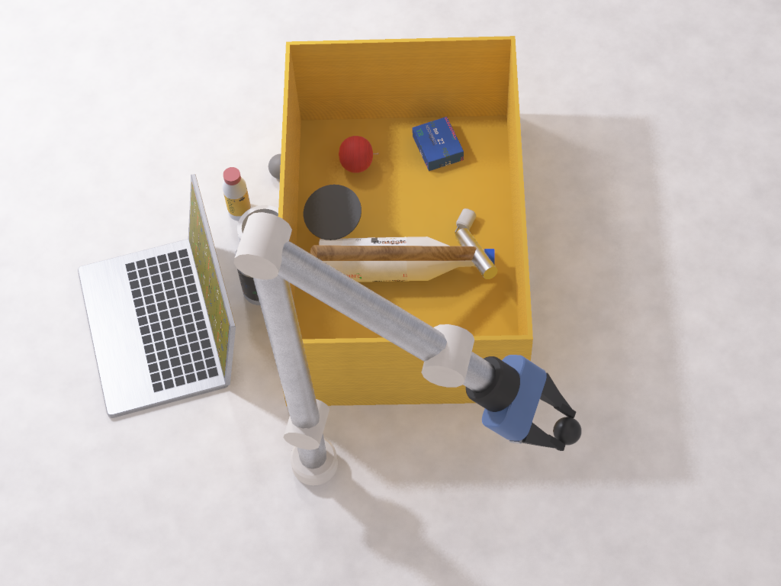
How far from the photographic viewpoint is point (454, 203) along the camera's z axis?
2605 mm

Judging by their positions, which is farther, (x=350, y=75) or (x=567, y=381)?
(x=350, y=75)

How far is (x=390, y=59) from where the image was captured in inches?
100.81

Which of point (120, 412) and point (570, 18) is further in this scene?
point (570, 18)

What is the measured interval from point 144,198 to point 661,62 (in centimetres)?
100.8

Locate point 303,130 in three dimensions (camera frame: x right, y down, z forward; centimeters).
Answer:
(-16.2, -30.2, 269.9)

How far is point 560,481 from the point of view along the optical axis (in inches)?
91.73

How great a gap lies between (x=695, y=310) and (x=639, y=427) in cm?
24.8

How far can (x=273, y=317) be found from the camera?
1.90 meters

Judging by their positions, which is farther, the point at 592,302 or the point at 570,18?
the point at 570,18

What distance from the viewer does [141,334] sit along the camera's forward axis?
247.9 centimetres

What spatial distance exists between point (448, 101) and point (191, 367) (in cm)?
68.8

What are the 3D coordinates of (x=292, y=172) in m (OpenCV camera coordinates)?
(-0.171, -0.210, 2.525)

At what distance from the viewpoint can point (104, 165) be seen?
267.8 centimetres

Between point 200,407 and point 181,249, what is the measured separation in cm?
31.0

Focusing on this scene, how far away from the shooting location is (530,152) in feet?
8.73

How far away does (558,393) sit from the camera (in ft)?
6.60
